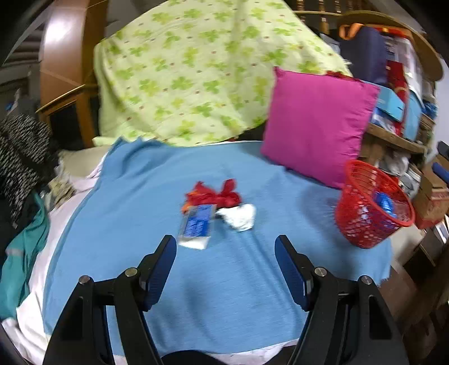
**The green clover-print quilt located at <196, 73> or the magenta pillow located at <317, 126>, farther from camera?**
Farther: the green clover-print quilt

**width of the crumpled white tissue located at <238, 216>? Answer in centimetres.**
Around 6.6 centimetres, I'd say.

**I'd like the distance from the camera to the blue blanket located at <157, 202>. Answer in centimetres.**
Roughly 45.0 centimetres from the viewpoint.

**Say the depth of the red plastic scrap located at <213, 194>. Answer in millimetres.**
Its depth is about 400 millimetres.

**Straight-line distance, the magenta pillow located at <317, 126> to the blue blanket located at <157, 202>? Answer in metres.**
Roughly 0.511 metres.

